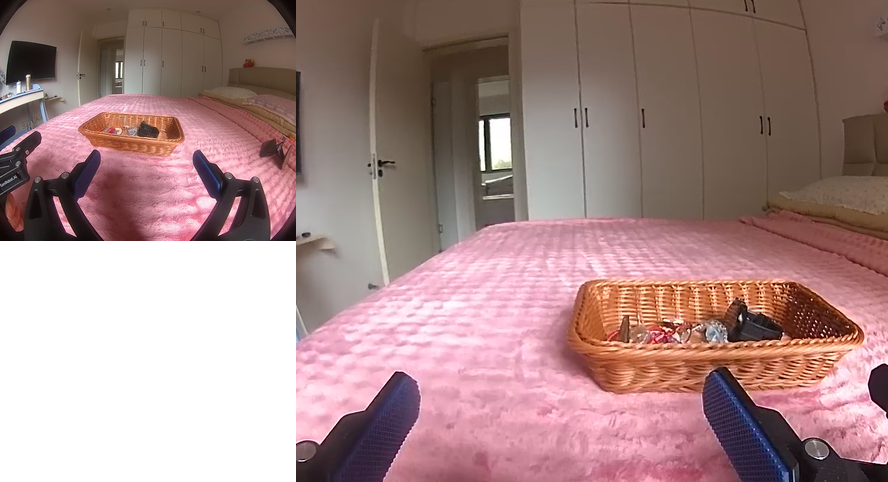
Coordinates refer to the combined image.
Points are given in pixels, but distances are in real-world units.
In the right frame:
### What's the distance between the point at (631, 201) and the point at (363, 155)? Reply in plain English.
A straight line from the point at (631, 201) to the point at (363, 155) would be 1.72 m long.

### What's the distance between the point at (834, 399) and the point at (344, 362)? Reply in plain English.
A straight line from the point at (834, 399) to the point at (344, 362) would be 0.53 m long.

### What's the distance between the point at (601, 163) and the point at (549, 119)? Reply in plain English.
A straight line from the point at (601, 163) to the point at (549, 119) would be 0.42 m long.

